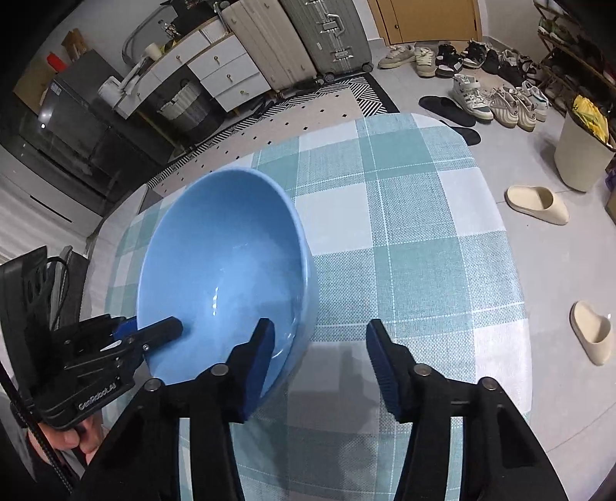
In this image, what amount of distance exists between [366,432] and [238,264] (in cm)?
17.0

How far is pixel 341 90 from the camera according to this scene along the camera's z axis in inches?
39.71

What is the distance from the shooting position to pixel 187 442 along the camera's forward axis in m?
0.190

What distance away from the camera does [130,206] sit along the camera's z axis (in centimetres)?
68.6

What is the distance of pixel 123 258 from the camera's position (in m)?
0.383

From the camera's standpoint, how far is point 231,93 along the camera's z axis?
1090mm

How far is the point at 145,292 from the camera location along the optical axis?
157 mm

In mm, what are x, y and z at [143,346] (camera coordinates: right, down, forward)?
(-132, 60, 135)

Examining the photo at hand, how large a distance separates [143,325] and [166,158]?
1983mm

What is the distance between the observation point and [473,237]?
0.164 m

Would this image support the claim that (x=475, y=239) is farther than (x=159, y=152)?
No

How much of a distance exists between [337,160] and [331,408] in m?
0.243

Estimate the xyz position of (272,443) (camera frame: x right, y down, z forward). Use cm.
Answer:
(-4.1, 15.7, 16.5)

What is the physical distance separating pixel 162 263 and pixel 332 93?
1289 millimetres

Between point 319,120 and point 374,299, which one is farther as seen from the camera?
point 319,120

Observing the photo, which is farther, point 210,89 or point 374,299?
point 210,89

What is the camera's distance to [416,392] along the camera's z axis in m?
0.068
